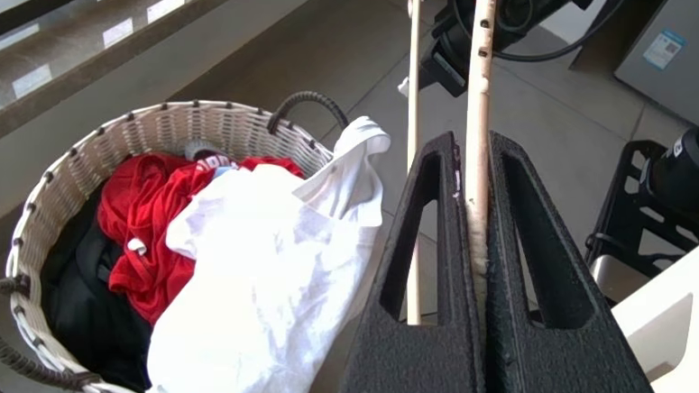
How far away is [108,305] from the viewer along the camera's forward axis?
64.3 cm

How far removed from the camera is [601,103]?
1.487 metres

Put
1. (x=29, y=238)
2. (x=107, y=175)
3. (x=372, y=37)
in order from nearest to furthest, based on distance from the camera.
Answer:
(x=29, y=238) < (x=107, y=175) < (x=372, y=37)

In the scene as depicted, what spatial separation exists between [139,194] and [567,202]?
36.20 inches

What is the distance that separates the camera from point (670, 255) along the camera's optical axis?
0.653 meters

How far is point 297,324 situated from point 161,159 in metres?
0.299

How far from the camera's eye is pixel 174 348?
57.6cm

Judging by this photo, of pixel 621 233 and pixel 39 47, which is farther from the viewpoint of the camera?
pixel 39 47

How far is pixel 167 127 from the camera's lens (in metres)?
0.780

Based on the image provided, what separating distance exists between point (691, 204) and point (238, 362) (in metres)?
0.518

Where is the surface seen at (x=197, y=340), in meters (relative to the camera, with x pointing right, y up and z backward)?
(-0.141, -0.135, -0.573)

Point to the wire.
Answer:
(478,23)

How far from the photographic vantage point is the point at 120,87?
98.4 cm

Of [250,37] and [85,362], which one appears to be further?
[250,37]

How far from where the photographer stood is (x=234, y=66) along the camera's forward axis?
4.133ft

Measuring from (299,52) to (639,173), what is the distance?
2.923ft

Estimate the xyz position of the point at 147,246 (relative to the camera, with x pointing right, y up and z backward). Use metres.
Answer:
(-0.213, -0.053, -0.653)

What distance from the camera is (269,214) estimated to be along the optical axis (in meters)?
0.619
